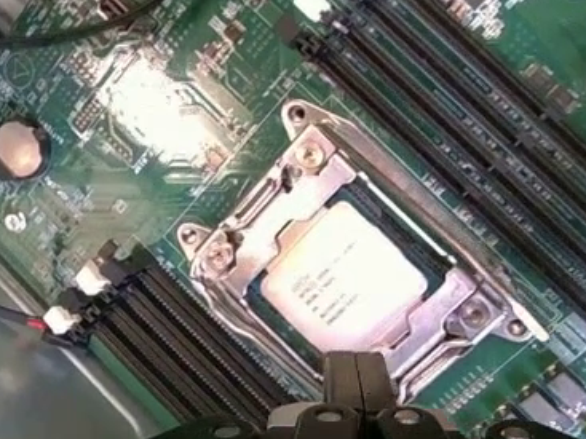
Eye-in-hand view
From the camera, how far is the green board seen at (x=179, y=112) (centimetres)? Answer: 20.9 cm
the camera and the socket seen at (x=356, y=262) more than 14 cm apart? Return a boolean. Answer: True
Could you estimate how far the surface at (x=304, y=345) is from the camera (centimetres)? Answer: 20.9 cm
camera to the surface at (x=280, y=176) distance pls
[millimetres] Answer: 198 mm
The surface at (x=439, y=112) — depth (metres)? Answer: 0.182 m
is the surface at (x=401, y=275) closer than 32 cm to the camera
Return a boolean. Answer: True
